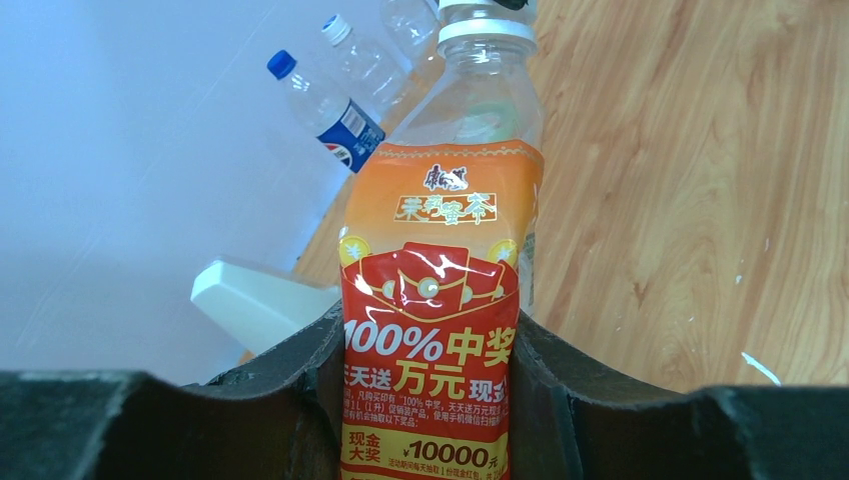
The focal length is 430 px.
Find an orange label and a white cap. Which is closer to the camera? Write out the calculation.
Orange label: at (441, 214), depth ≈ 9.7 cm
White cap: at (337, 29), depth ≈ 51.6 cm
Comparison: 9.7 < 51.6
Closer to the camera: orange label
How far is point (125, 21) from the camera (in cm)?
51.5
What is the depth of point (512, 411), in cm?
9.9
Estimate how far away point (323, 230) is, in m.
0.69
